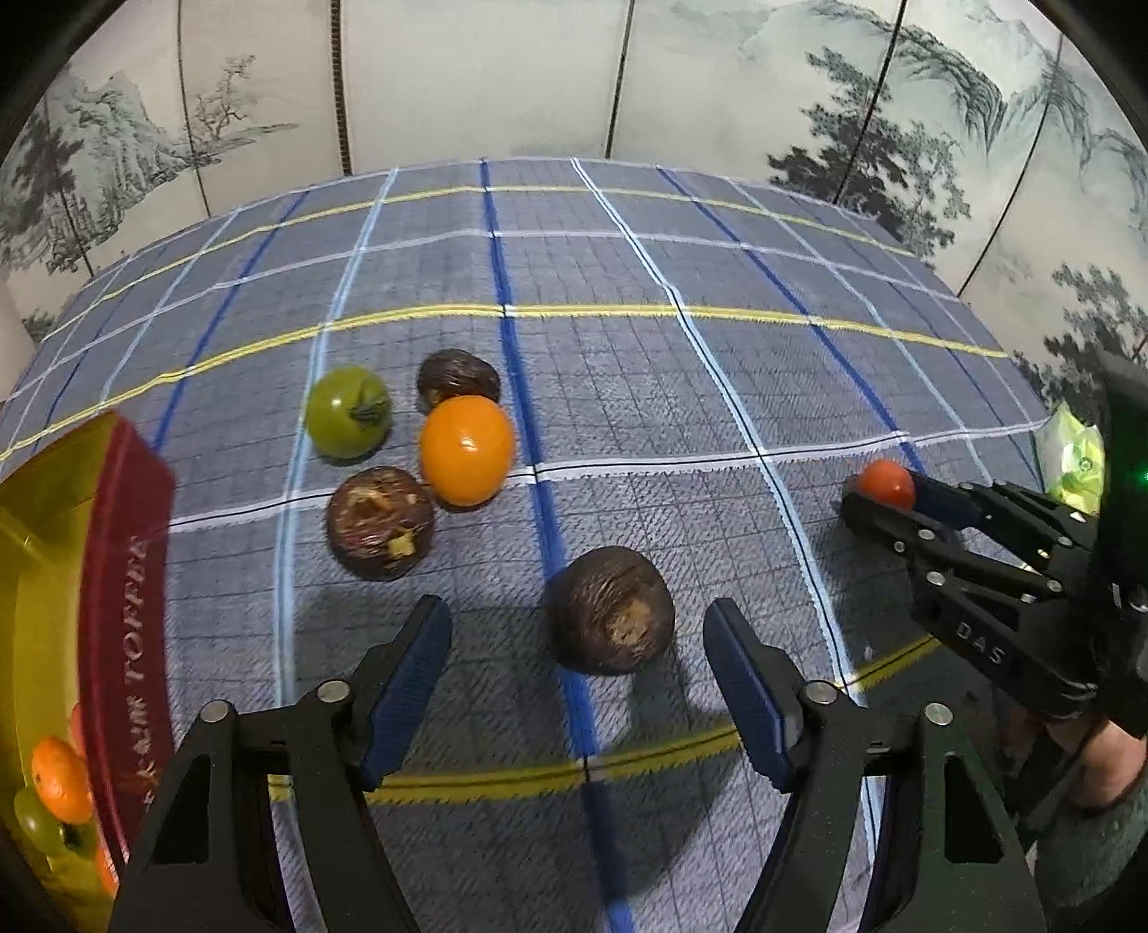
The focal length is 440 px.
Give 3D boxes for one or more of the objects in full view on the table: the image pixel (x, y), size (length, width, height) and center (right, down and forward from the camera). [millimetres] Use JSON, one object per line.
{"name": "dark brown round fruit", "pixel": [610, 611], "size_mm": [35, 35, 27], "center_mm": [10, 46, 128]}
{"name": "dark brown round fruit", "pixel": [379, 520], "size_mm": [36, 31, 26], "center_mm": [-64, 21, 137]}

